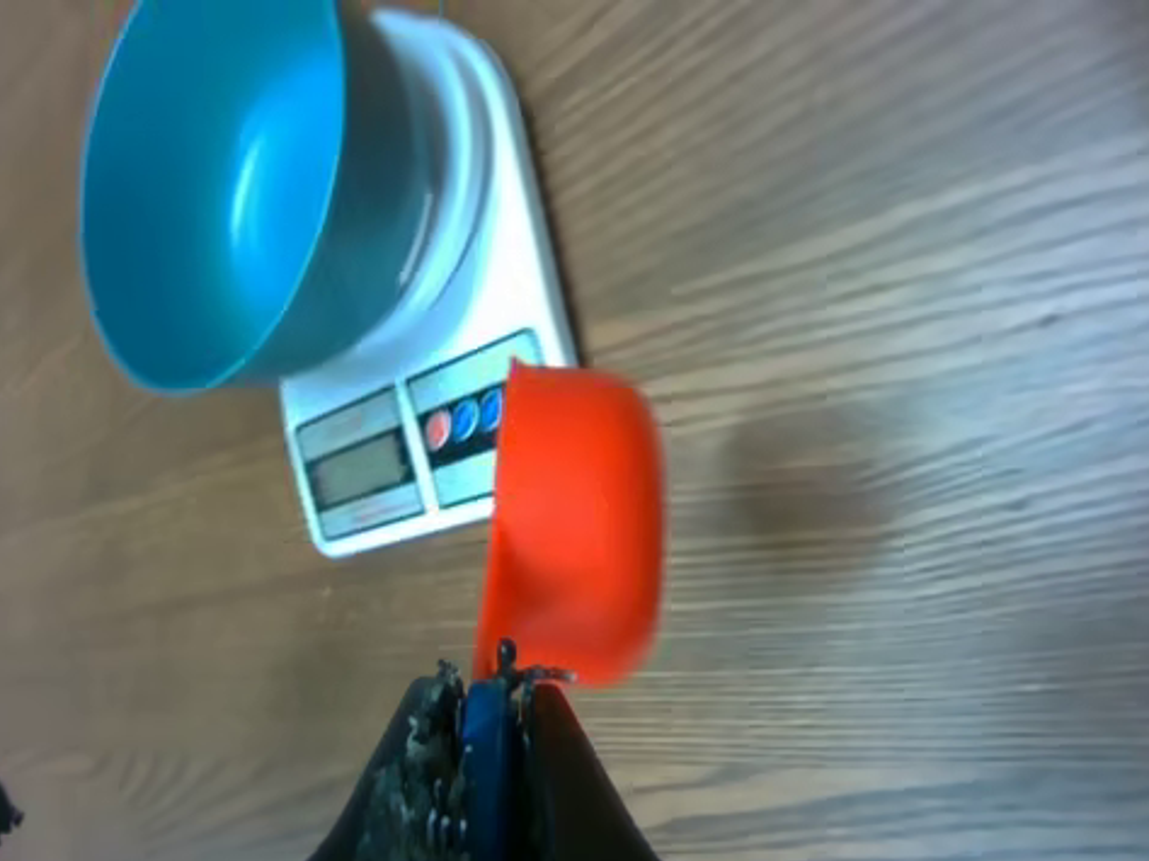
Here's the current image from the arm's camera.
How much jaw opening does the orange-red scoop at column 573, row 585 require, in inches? Around 1 inch.
